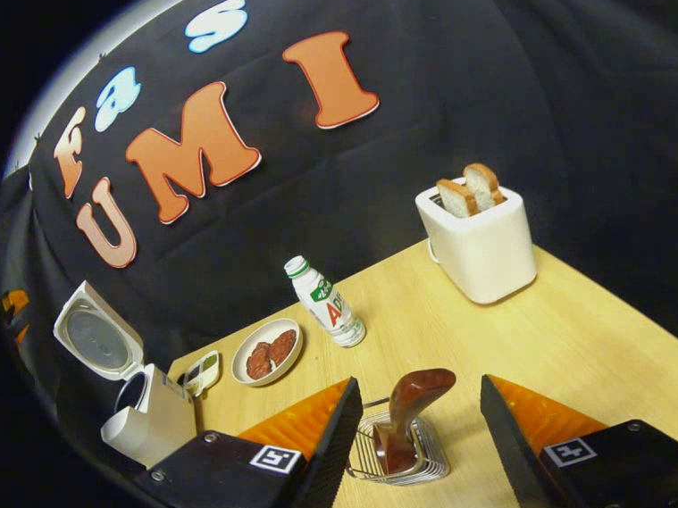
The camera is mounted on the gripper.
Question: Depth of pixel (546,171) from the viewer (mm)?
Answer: 648 mm or so.

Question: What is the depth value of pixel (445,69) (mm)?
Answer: The camera is 556 mm from pixel (445,69).

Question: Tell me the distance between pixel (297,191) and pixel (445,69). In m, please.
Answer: I'd say 0.525 m.

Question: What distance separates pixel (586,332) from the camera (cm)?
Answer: The depth is 23.6 cm.

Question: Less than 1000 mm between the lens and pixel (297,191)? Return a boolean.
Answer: True

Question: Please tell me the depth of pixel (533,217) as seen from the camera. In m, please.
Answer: Maybe 0.709 m.

